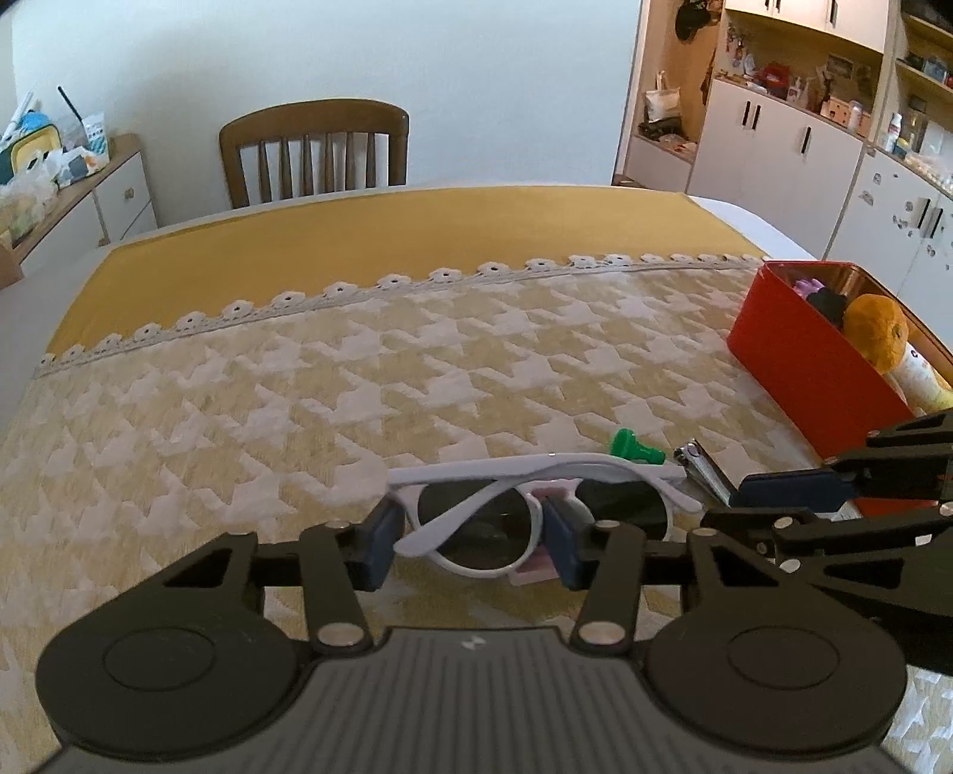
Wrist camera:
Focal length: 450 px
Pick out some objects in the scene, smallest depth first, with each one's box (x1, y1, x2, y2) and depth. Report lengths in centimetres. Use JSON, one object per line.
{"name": "silver nail clipper", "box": [674, 439, 737, 507], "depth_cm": 17.9}
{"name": "green plastic pushpin", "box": [609, 428, 666, 464], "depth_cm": 18.7}
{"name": "red box", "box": [728, 261, 953, 516], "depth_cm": 18.9}
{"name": "wooden chair", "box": [219, 99, 409, 208], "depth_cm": 77.9}
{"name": "white cupboard", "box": [688, 81, 862, 258], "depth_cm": 163.0}
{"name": "white drawer cabinet", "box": [687, 80, 758, 205], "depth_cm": 183.1}
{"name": "white bag", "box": [645, 71, 681, 123], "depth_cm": 227.2}
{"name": "white drawer cabinet", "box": [625, 136, 692, 193], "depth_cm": 245.2}

